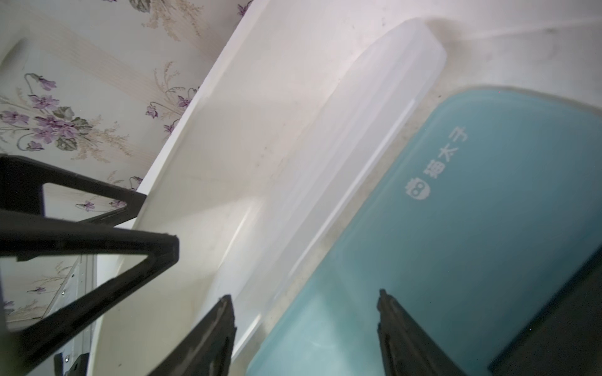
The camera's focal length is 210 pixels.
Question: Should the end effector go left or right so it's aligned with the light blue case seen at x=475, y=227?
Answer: right

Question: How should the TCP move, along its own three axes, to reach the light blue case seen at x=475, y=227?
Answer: 7.5 cm to the right, 3.2 cm up and 1.3 cm forward

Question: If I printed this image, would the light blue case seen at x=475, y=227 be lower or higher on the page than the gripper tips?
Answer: higher

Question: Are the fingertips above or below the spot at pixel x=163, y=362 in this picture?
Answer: above

